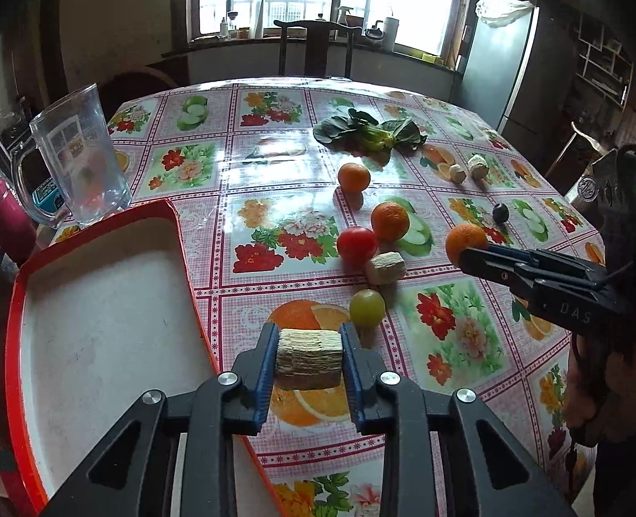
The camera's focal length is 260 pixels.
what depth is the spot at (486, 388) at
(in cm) 15.3 cm
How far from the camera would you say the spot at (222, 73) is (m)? 1.111 m
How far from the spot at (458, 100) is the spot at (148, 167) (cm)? 189.9 cm
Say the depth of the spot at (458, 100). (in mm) 1350 mm
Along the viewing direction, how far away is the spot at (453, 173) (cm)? 32.0 cm
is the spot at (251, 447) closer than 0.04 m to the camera no
